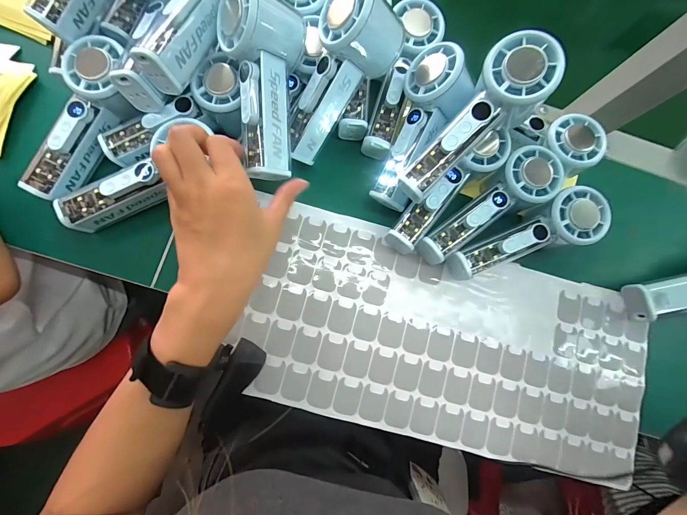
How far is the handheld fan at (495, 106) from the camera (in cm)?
28.6
